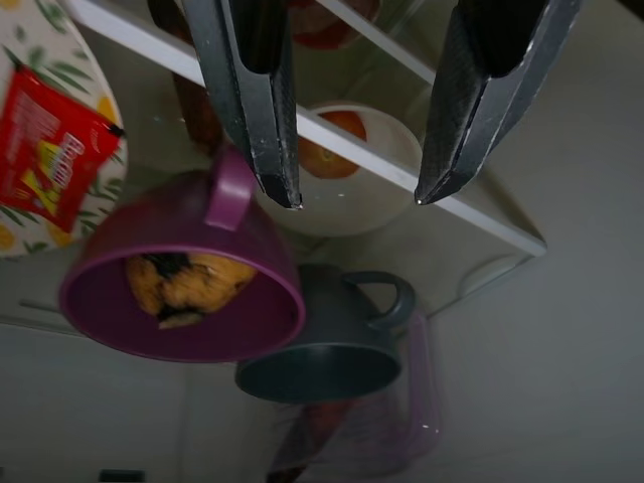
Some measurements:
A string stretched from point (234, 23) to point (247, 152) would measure 0.026m.
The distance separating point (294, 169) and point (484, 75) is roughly 0.045m.
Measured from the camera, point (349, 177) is 0.361m away.
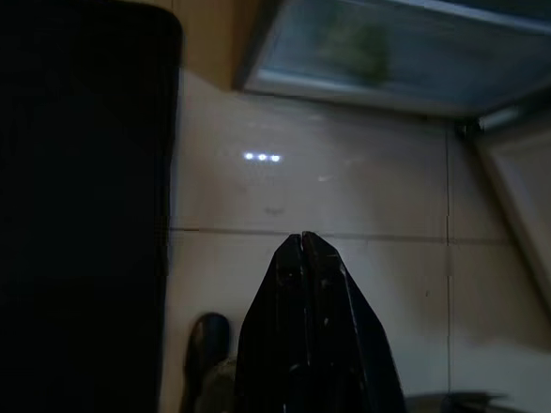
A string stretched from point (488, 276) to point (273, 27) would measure 0.676m.
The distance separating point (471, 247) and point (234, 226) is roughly 0.501m.
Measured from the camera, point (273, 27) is 0.408m away.
